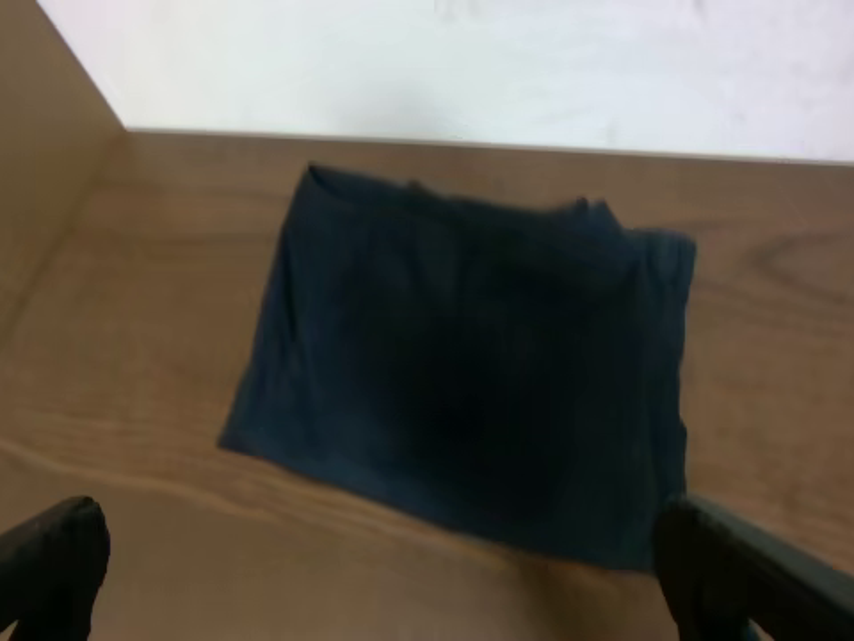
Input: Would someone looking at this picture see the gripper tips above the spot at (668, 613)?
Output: Yes
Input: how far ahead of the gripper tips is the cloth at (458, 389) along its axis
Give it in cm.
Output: 25.4 cm
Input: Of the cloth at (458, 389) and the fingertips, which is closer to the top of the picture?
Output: The cloth at (458, 389)
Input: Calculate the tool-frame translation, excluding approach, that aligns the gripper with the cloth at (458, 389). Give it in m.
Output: Right by 0.050 m, down by 0.137 m
